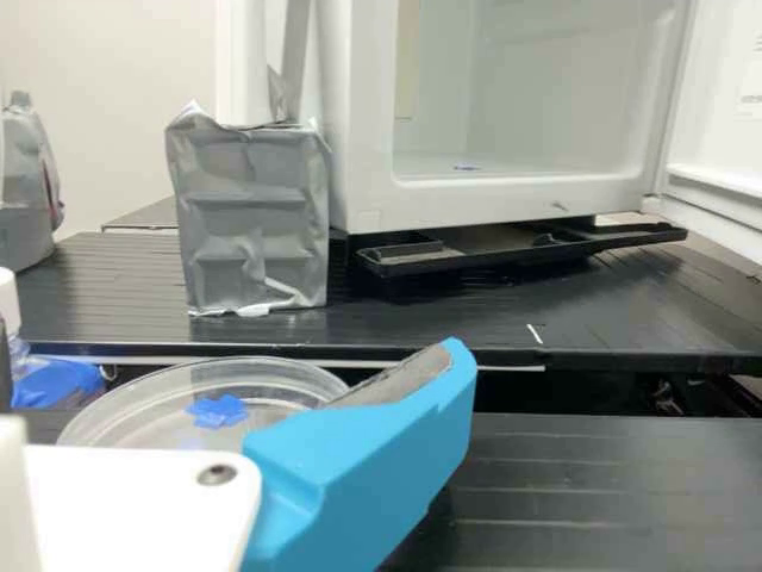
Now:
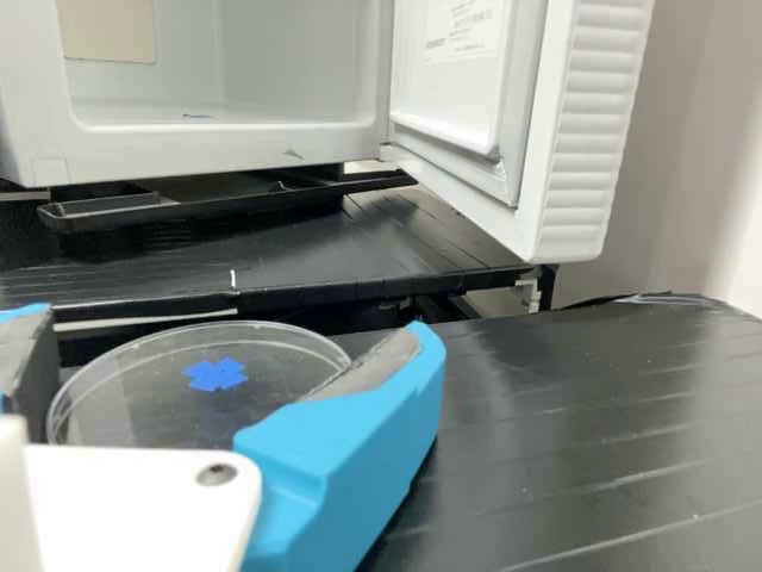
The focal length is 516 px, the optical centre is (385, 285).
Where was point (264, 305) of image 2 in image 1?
[573, 366]
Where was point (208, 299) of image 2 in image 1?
[519, 354]
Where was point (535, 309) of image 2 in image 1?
out of view
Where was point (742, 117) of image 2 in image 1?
out of view
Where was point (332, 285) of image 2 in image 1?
[644, 353]
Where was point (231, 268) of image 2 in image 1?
[526, 323]
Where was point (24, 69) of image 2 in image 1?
[364, 134]
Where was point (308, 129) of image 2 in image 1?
[576, 181]
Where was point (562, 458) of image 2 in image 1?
out of view
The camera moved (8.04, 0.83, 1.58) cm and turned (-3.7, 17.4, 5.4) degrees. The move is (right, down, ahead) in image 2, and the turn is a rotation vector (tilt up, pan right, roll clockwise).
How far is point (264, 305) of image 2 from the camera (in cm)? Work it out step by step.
In image 1: (573, 366)
Lens distortion: small
Without the rotation = (573, 366) rotated by (3.7, -17.4, -5.4) degrees = (413, 318)
Disparity in x = 413 − 264 = 149 px
Pixels from centre = 413 − 385 = 28 px
Depth = (focal length × move right − pixels from centre × move ahead) / disparity = (516 × 8.04 − 28 × 1.58) / 149 = (4148.64 − 44.24) / 149 = 4104.4 / 149 = 27.5 cm
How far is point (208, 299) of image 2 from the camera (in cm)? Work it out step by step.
In image 1: (519, 354)
Lens distortion: small
Without the rotation = (519, 354) rotated by (3.7, -17.4, -5.4) degrees = (363, 313)
Disparity in x = 363 − 208 = 155 px
Pixels from centre = 363 − 385 = -22 px
Depth = (focal length × move right − pixels from centre × move ahead) / disparity = (516 × 8.04 − (-22) × 1.58) / 155 = (4148.64 − (-34.76)) / 155 = 4183.4 / 155 = 27.0 cm
